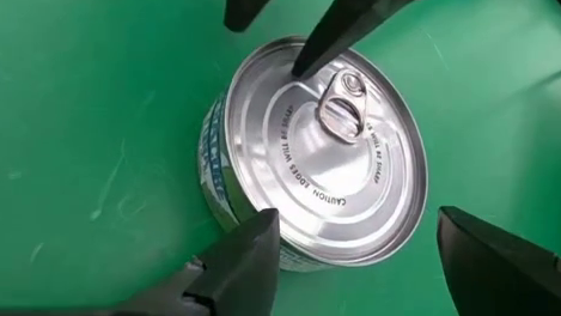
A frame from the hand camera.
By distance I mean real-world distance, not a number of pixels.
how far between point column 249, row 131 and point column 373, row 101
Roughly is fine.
Approximately 0.05 m
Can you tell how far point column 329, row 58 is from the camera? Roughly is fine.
Approximately 0.13 m
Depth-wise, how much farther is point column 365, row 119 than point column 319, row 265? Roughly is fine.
Approximately 0.02 m
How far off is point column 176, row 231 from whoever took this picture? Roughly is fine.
Approximately 0.13 m
